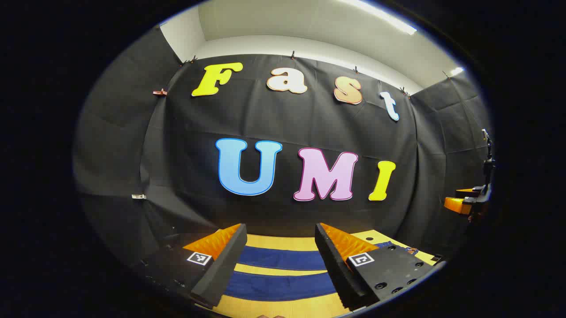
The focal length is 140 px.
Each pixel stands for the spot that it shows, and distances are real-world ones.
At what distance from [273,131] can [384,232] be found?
1.14 m

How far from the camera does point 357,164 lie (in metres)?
0.73

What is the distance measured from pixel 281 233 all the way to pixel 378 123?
100.0 centimetres

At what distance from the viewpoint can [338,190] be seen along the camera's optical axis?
727mm

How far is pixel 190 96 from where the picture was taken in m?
0.67

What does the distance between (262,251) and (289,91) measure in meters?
0.99

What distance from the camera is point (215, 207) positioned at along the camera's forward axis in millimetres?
701

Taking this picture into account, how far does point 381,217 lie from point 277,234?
73.8 cm

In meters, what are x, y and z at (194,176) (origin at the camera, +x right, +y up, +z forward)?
(-0.488, -0.092, 0.674)

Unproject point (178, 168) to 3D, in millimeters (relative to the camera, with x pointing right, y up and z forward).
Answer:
(-606, -44, 665)

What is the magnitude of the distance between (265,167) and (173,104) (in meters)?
0.79

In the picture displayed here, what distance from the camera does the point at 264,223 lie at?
73.3 centimetres

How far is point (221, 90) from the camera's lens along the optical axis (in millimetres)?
681

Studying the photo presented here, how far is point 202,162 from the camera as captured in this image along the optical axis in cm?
67.5

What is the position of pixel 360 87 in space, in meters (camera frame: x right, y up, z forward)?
(0.524, 0.573, 0.726)

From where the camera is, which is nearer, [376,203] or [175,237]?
[175,237]

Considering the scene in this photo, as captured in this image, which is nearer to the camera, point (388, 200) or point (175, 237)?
point (175, 237)

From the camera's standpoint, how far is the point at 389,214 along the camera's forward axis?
29.33 inches

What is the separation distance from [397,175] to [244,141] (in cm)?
102.0

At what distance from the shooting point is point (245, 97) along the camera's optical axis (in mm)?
687
